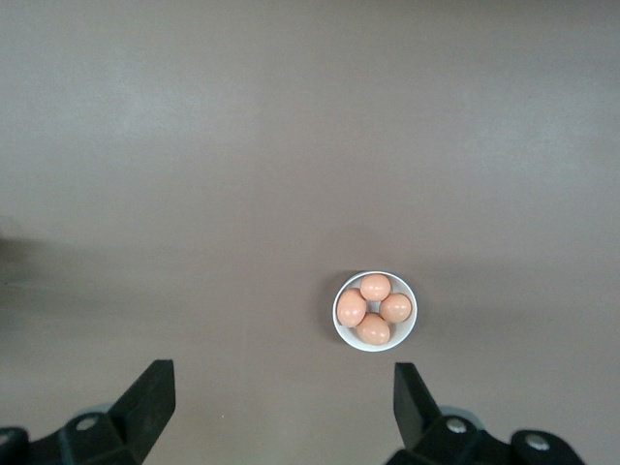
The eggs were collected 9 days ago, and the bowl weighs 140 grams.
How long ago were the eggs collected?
The eggs were collected 9 days ago.
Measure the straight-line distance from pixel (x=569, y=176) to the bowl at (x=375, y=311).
34.4 cm.
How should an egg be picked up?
Grip it gently with light, even pressure so the shell doesn't crack.
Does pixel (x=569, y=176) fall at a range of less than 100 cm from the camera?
Yes.
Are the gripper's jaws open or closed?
Open
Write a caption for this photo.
A small white bowl of brown eggs sits on a plain grey surface in front of a black gripper.
